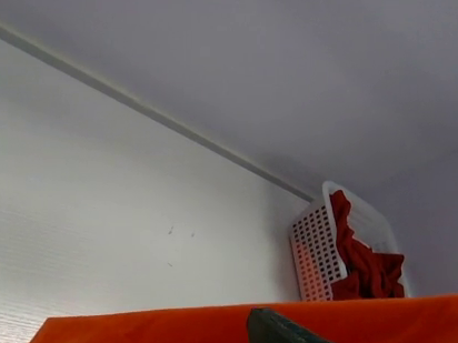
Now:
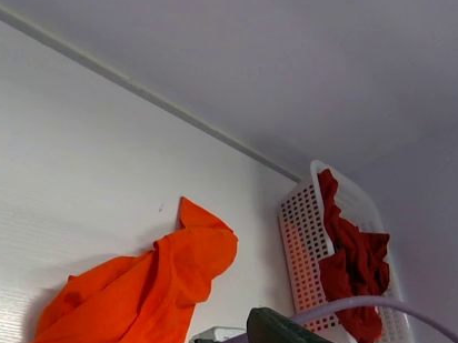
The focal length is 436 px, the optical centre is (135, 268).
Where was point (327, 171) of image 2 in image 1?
[339, 192]
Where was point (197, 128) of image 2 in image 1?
[207, 148]
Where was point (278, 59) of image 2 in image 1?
[289, 80]
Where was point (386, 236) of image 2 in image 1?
[400, 257]
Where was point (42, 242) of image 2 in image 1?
[50, 266]
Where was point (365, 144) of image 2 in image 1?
[378, 164]
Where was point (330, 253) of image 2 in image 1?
[343, 276]
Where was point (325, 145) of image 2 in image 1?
[337, 165]
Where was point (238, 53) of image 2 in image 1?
[249, 75]
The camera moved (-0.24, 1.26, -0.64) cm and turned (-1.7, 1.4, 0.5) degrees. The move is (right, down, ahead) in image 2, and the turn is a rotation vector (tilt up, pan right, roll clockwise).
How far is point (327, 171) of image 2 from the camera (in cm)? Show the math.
Same point in image 1: (339, 192)
Lens distortion: small
With the camera's turn undone = (339, 192) rotated by (1.7, -1.4, -0.5) degrees = (327, 178)
Parallax in y = 178 - 171 = 7 px, too small to triangulate
Depth by eye: about 74.3 cm
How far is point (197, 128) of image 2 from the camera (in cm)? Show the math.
Same point in image 1: (207, 148)
Lens distortion: small
With the camera's turn undone = (207, 148) rotated by (1.7, -1.4, -0.5) degrees = (196, 134)
Parallax in y = 134 - 128 = 6 px, too small to triangulate
Depth by eye: about 75.0 cm
